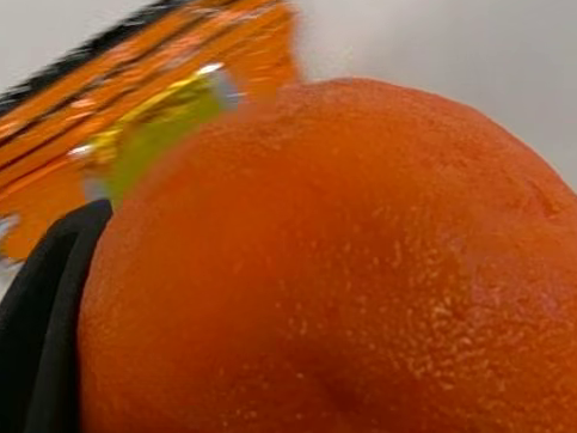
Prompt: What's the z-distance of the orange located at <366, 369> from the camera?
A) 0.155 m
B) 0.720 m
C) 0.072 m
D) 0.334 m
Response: C) 0.072 m

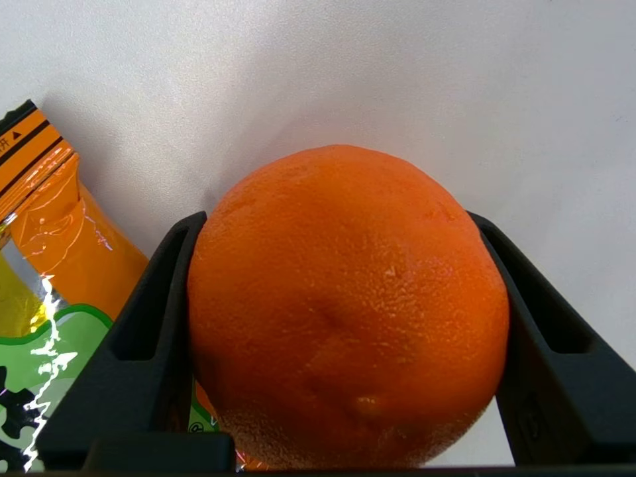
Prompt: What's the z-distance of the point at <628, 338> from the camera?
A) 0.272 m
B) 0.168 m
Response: B) 0.168 m

